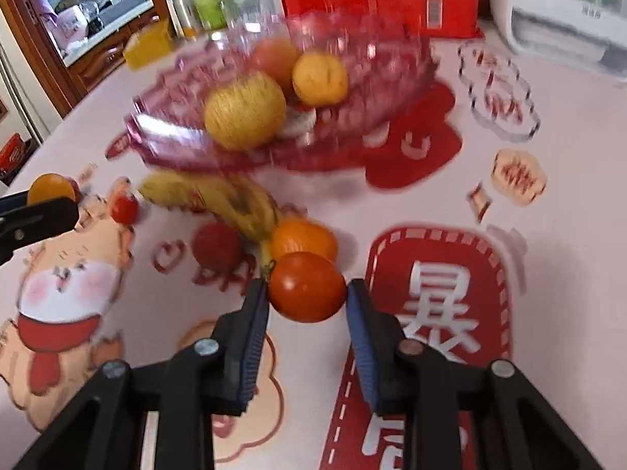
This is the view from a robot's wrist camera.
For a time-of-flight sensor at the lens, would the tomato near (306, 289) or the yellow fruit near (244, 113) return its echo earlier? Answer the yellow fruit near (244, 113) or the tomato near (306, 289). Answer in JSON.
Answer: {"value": "the tomato"}
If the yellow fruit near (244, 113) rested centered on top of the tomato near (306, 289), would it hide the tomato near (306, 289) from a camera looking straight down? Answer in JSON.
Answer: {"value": "yes"}
